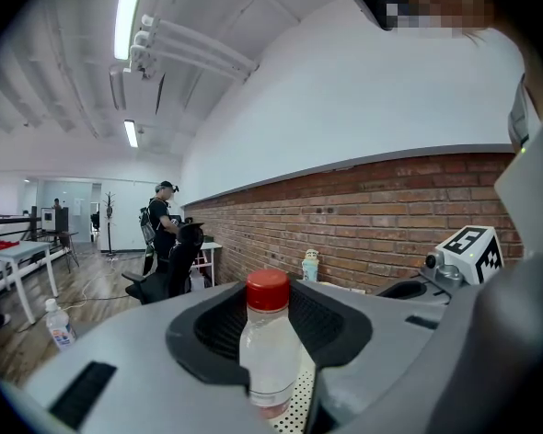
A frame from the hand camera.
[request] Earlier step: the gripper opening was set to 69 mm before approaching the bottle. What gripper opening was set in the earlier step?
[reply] The gripper opening was set to 69 mm.
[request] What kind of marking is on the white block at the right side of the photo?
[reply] It has a black and white square pattern that looks like a printed marker.
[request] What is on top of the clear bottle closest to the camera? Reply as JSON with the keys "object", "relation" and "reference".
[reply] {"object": "red cap", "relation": "on", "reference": "clear bottle"}
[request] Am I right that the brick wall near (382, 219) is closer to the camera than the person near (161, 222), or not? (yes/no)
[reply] yes
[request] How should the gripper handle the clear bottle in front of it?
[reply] Grip it gently around the body and keep it upright so the thin clear sides aren't crushed.
